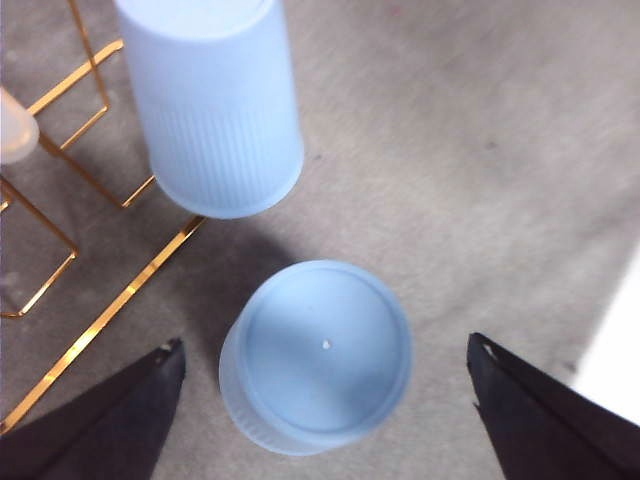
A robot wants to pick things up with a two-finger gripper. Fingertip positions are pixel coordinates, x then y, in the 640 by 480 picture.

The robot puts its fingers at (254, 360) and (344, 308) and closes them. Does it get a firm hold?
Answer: No

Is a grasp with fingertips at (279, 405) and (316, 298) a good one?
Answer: No

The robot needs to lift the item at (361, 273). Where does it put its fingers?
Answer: [[258, 268], [375, 449]]

